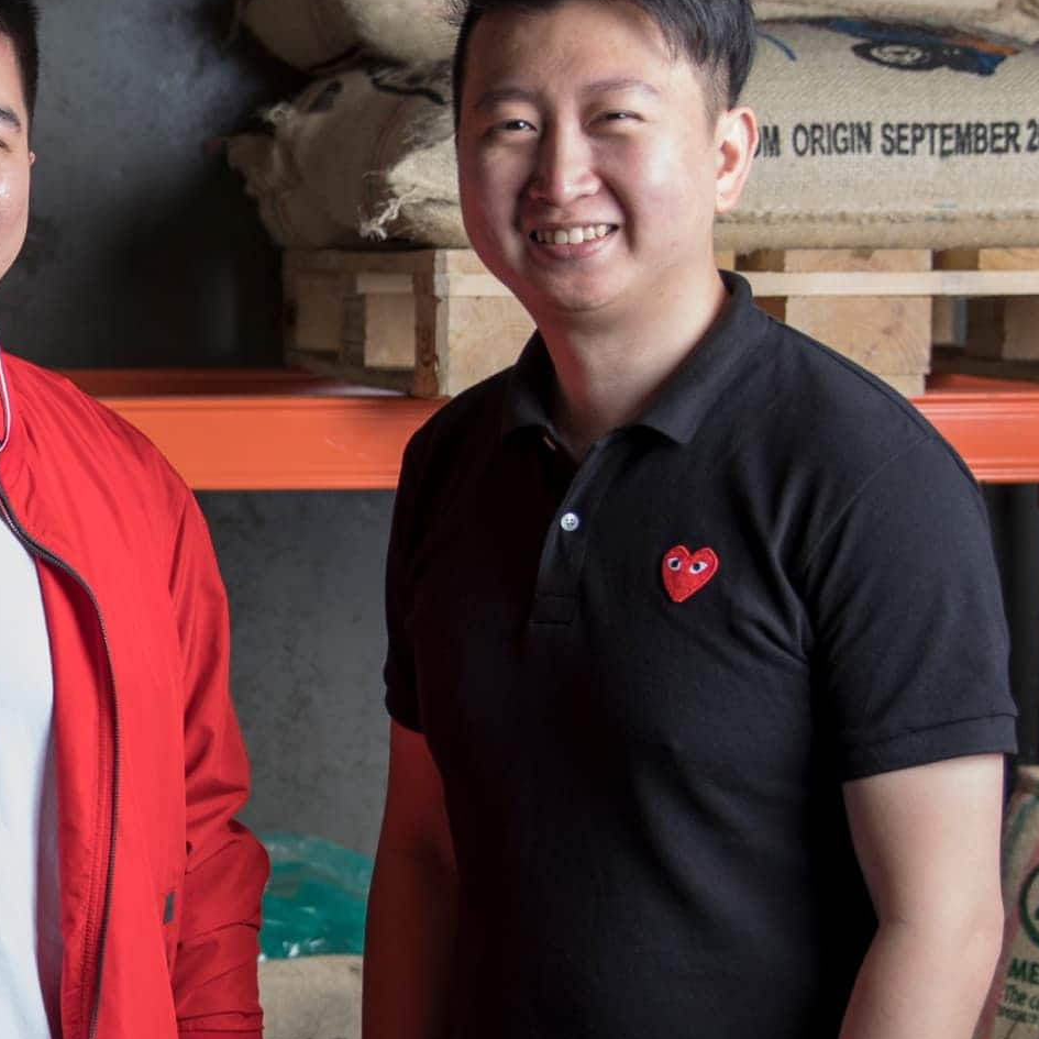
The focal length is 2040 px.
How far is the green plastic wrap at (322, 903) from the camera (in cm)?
382.2
